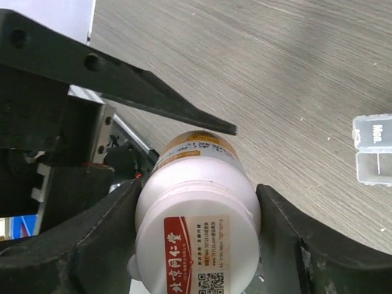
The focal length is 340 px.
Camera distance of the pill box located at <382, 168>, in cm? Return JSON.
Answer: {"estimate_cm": 28.1}
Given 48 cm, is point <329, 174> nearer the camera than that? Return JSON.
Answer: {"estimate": true}
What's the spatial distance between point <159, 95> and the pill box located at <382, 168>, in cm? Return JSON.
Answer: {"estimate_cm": 21.3}
